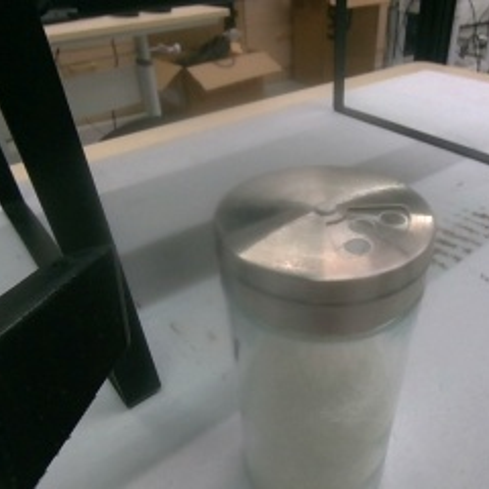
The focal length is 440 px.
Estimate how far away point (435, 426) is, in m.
0.167
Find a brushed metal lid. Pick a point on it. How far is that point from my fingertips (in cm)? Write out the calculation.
Where the fingertips would meet: pixel (333, 274), depth ≈ 11.4 cm
Brushed metal lid: pixel (322, 229), depth ≈ 9.2 cm
Ahead = object depth − fingertip depth = 9.2 − 11.4 = -2.2 cm
Right of the fingertips ≈ -0.4 cm
Down from the fingertips ≈ -1.1 cm
Total distance = √(ahead² + right² + down²) = √((-2.2)² + (-0.4)² + (-1.1)²) = 2.5 cm
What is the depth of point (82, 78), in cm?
154.1
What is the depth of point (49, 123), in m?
0.110
